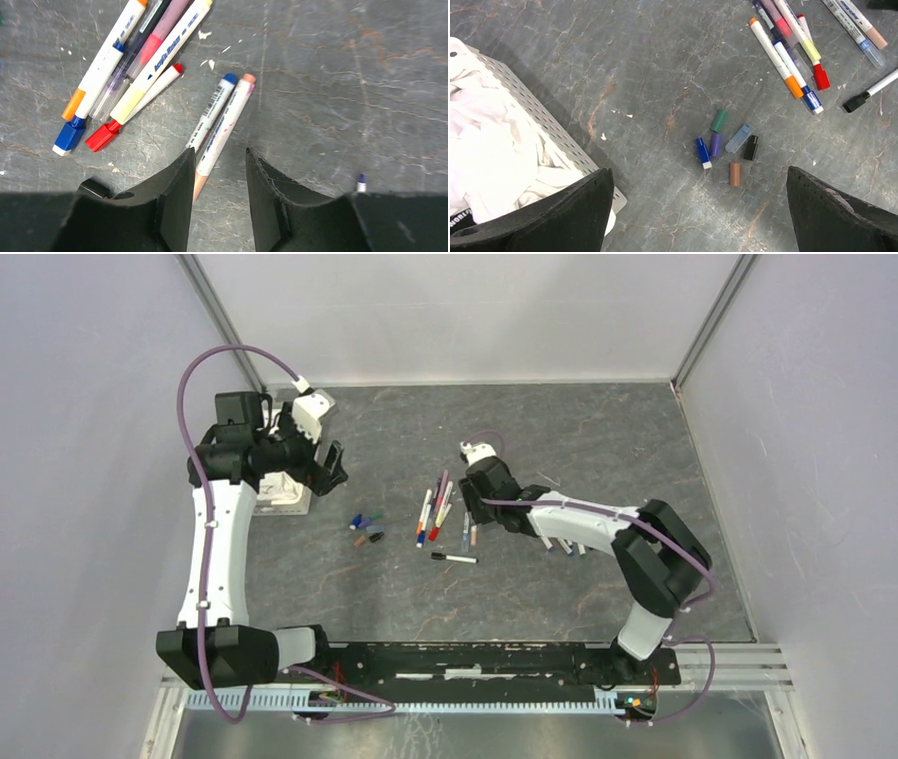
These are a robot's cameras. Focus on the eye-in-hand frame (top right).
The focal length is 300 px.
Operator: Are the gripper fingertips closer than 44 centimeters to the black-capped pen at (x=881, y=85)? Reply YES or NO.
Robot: YES
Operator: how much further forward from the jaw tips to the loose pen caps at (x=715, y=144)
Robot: Approx. 0.163 meters
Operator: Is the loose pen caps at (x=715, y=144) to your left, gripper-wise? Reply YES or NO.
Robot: NO
